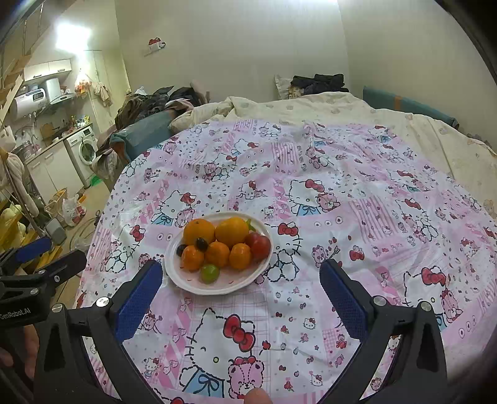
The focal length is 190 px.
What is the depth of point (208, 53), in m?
1.217
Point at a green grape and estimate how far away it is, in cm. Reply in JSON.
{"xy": [210, 274], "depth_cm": 29.4}
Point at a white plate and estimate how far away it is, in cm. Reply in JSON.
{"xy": [186, 284], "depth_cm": 28.0}
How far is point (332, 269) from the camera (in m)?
0.092
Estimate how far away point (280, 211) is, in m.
0.399
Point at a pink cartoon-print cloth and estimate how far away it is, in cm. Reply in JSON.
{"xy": [357, 192], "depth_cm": 35.8}
